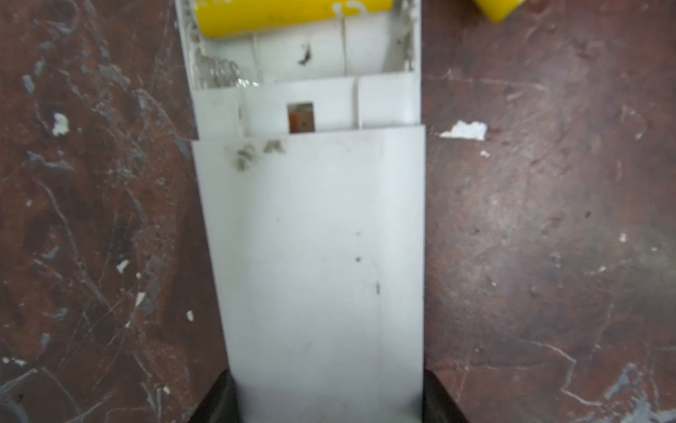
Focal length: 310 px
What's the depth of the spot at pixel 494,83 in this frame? 7.7 cm
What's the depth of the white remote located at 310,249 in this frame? 7.1 cm
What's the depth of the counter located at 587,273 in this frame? 8.5 cm
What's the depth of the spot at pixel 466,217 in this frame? 8.5 cm
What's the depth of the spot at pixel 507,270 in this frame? 8.7 cm
